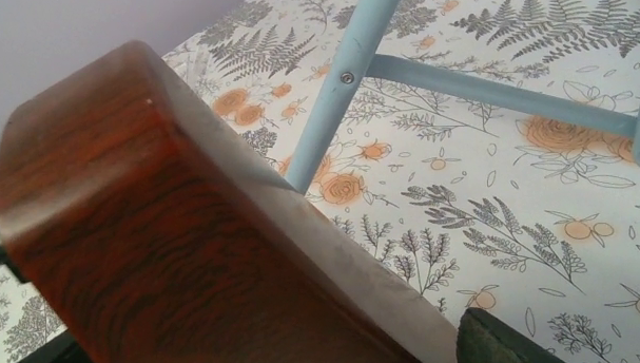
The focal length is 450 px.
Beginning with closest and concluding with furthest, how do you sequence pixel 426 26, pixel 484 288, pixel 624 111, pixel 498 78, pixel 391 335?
pixel 391 335 → pixel 484 288 → pixel 624 111 → pixel 498 78 → pixel 426 26

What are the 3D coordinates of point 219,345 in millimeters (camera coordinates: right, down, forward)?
(-15, 24, 64)

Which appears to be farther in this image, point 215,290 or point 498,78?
point 498,78

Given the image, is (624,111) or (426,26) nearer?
(624,111)

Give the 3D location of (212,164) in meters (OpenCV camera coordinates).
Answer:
(-0.013, -0.002, 0.054)

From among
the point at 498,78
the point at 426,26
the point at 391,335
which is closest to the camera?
the point at 391,335

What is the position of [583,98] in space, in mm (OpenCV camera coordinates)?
(166, -52, 299)

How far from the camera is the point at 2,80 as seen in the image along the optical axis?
53.2cm

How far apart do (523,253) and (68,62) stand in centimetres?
57.6

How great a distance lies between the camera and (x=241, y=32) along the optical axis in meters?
0.55

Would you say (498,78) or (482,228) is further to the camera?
(498,78)

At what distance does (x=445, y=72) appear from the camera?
0.627ft

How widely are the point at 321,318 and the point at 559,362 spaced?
38 millimetres

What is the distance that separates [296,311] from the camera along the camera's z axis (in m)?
0.07

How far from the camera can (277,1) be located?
0.58m

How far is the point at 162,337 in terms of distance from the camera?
6.0 centimetres

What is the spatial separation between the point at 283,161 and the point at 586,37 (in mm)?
237

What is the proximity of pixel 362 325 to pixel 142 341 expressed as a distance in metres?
0.03

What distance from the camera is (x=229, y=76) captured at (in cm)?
48.1

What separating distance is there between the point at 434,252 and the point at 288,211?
7.79 inches

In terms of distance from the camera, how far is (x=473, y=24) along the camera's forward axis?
39.5cm

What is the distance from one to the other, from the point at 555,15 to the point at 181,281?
39.6 cm

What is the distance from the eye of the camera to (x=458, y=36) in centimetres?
39.0
